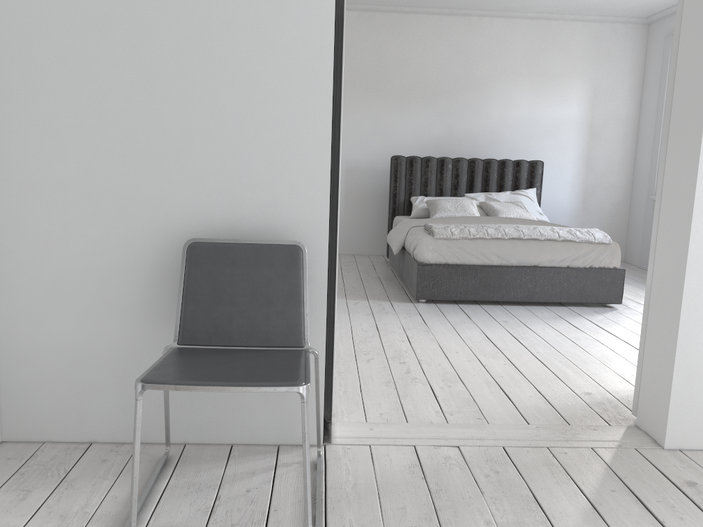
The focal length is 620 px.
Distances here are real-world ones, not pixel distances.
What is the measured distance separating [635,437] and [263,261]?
1.67 meters

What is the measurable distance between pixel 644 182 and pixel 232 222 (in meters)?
6.18

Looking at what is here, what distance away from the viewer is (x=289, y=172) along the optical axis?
2.19 metres

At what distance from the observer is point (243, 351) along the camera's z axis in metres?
2.03

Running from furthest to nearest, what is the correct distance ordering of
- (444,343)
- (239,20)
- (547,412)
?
(444,343) → (547,412) → (239,20)

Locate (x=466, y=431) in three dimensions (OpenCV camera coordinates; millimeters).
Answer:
(466, 684, 2510)

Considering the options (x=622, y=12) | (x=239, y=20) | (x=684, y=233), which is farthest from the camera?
(x=622, y=12)

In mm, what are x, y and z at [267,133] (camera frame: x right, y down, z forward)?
(-295, -456, 2167)

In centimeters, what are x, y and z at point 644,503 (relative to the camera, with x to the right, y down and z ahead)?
(96, 79, 203)

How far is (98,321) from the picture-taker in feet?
7.38

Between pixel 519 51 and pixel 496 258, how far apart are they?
335cm

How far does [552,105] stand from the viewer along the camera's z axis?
7.12 metres

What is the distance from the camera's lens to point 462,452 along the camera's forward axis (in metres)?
2.34

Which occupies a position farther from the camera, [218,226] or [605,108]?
[605,108]

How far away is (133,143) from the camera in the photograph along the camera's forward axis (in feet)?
7.06

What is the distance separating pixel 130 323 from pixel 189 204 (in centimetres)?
49

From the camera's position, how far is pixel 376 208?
7.23 m

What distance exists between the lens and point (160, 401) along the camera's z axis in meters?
2.31

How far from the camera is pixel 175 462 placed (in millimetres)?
2190

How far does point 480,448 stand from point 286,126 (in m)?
1.41

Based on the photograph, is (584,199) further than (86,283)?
Yes

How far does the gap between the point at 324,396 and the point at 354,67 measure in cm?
526

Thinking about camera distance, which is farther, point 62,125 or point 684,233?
point 684,233
